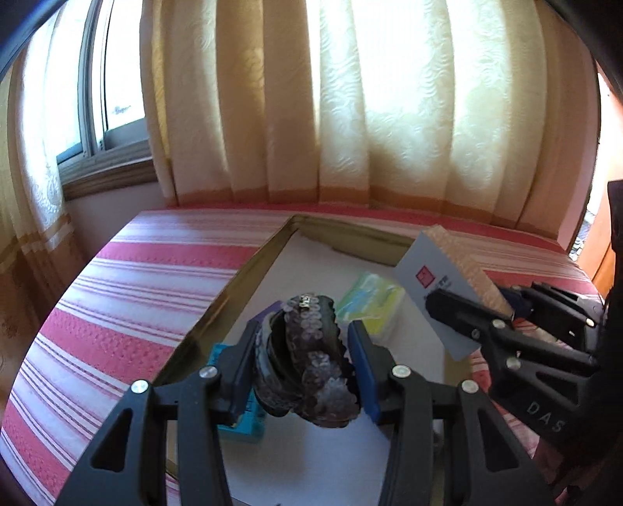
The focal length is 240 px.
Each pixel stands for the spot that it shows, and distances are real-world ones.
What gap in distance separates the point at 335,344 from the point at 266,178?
36.5 cm

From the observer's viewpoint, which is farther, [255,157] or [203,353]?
[255,157]

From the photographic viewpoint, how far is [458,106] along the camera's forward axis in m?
0.293

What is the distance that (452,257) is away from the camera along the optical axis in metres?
0.115

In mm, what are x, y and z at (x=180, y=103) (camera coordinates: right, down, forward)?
(-213, -280, 296)

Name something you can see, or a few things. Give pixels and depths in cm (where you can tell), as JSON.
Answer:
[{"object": "yellow-green packet", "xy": [370, 304], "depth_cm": 20.1}, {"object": "dark sequinned hair clip", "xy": [308, 358], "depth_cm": 9.9}, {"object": "window", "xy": [113, 97]}, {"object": "teal box", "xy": [241, 420]}, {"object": "gold tin tray", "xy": [218, 308], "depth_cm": 18.0}]

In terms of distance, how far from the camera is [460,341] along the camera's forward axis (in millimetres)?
108

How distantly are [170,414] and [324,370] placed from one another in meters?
0.064

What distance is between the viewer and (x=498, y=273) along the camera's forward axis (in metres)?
0.292

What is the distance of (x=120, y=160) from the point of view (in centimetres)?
44.1

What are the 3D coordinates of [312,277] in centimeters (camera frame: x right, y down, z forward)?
(0.8, 1.2, 25.9)

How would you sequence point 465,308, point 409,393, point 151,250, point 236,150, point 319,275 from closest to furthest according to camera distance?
point 409,393, point 465,308, point 319,275, point 151,250, point 236,150

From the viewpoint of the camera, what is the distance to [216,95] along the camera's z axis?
288mm

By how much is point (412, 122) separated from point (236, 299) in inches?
15.17

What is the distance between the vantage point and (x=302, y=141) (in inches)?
13.88

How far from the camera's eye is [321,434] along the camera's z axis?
0.444ft

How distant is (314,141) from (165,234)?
0.293 m

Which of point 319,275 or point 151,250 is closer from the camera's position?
point 319,275
